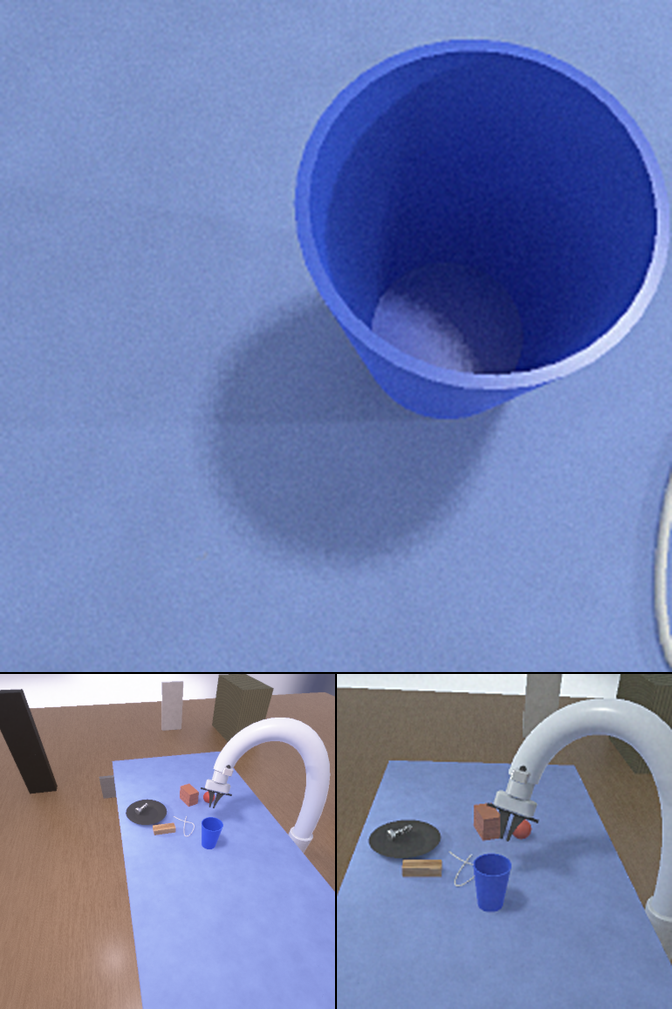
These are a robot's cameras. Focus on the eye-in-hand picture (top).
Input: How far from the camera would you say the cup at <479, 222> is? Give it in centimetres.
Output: Approx. 25.5 centimetres
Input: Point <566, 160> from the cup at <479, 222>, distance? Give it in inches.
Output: Approx. 2.1 inches
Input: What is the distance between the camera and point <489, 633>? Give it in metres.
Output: Approx. 0.255 metres
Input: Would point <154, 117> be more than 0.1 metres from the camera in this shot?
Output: Yes
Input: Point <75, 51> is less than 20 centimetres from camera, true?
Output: No
